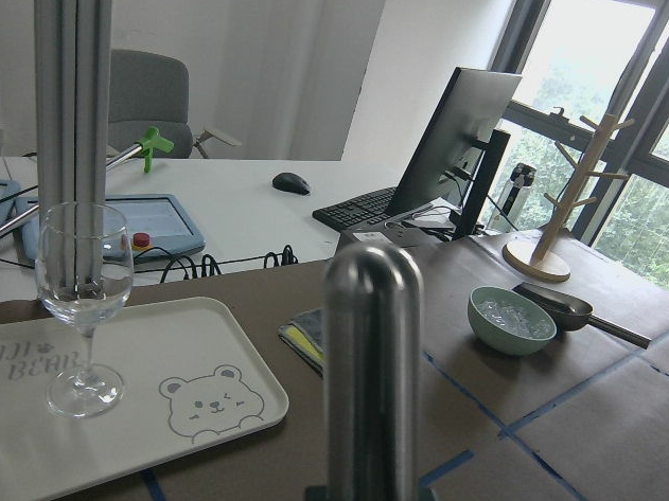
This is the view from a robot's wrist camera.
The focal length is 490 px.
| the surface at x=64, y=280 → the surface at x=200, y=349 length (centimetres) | 21 |
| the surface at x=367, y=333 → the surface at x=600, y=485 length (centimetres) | 62 |
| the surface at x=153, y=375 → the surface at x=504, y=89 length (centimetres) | 103 |
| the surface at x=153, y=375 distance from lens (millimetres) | 537 |
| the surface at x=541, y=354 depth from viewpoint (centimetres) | 78 |
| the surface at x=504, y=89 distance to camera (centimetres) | 118 |
